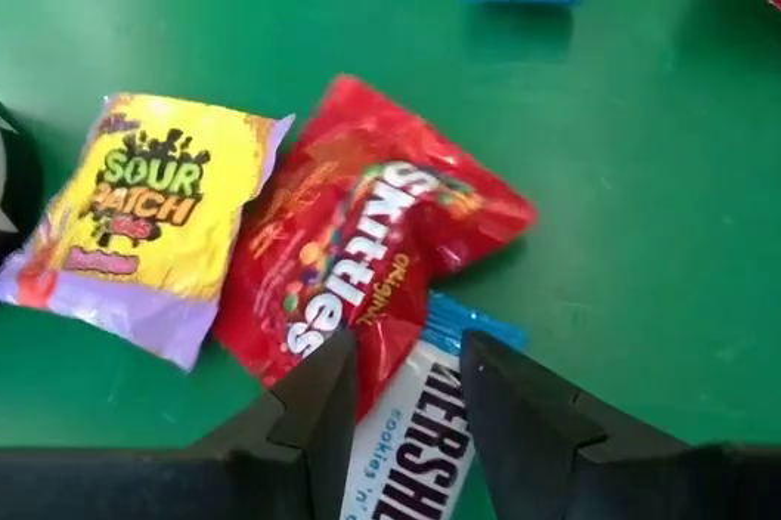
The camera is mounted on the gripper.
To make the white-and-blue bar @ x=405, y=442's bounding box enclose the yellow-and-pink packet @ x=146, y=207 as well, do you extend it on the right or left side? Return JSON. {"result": "left"}
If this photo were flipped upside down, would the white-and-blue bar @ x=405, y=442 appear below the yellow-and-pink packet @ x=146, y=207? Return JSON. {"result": "no"}
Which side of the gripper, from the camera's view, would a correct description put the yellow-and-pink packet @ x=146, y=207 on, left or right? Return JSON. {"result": "left"}
